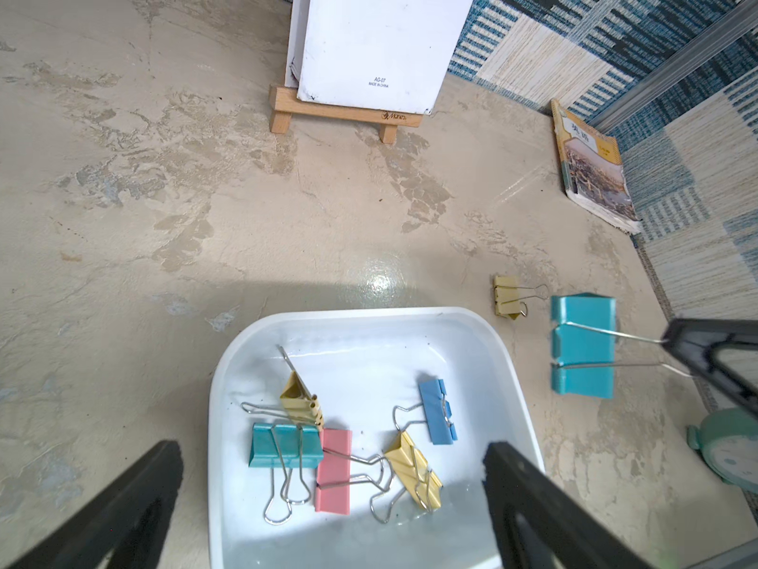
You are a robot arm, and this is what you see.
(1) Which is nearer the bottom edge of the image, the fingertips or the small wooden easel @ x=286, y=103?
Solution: the fingertips
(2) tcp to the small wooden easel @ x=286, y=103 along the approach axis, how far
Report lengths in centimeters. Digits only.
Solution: 29.8
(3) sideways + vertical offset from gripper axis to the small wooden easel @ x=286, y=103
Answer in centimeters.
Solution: left by 4.9; up by 8.8
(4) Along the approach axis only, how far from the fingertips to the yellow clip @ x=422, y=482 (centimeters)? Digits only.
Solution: 9.4
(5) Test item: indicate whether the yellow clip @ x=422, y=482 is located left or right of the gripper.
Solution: right
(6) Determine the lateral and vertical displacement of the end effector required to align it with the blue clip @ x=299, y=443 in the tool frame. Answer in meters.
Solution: left by 0.026; down by 0.116
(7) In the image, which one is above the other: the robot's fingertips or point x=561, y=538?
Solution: the robot's fingertips
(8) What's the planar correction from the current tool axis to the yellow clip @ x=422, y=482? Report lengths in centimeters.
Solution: right by 6.9; down by 16.4
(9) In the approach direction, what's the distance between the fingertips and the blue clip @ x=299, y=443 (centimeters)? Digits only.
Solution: 9.1
